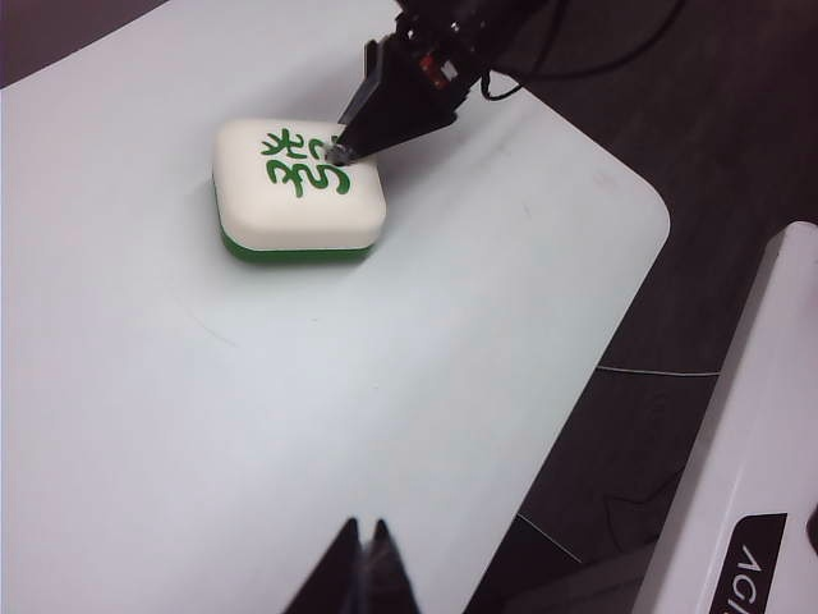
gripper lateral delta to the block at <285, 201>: Left 3 in.
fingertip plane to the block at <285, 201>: 11 in.
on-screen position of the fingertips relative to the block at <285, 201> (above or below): Below.
